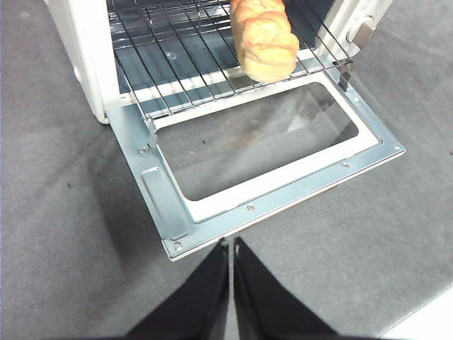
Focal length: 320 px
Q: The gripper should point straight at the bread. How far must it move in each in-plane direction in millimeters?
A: 32 right; 76 up
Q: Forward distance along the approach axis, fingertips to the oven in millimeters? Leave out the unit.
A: 243
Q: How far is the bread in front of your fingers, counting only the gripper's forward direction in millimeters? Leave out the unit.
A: 207
